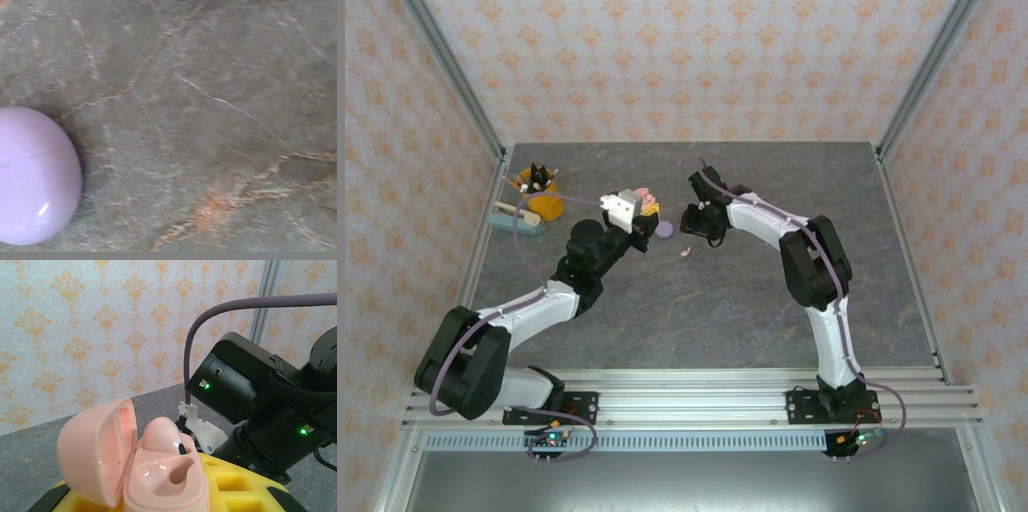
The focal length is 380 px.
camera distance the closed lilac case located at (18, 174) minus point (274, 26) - 2.1 cm
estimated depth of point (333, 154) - 10.3 cm
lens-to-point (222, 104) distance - 11.5 cm
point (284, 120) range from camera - 10.7 cm
